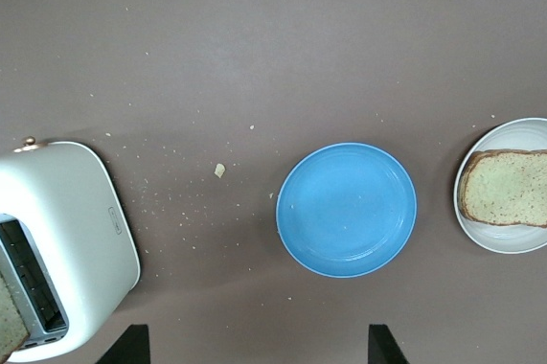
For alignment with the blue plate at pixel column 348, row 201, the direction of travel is right.
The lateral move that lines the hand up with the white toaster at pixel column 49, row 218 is 23 centimeters left.
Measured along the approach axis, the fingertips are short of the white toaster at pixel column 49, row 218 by 21 centimeters.
